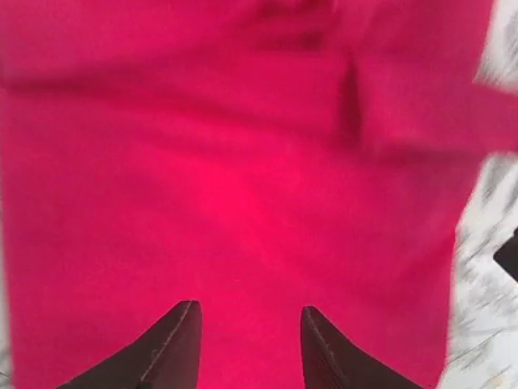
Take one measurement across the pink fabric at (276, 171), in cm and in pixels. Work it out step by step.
Physical span ≈ 21.4 cm
Edges: (0, 171), (478, 171)
Span in the image = 478 − 0 = 478 px
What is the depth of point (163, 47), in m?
0.179
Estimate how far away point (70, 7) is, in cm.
16.4
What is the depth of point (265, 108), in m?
0.197
